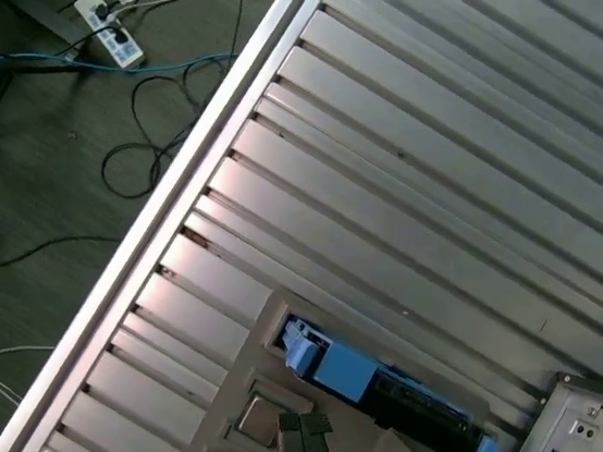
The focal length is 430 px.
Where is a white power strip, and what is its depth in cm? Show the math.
Pixel: (126, 53)
Edge pixels: (99, 39), (120, 23)
Apparent size = √((120 - 99)² + (39 - 23)²) = 26 px
Actual size ≈ 7.4 cm
Depth = focal length · actual size / apparent size = 430 · 7.4 / 26 = 122.4 cm
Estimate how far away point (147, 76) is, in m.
1.227
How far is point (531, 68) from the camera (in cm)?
39.7
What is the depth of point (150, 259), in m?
0.376
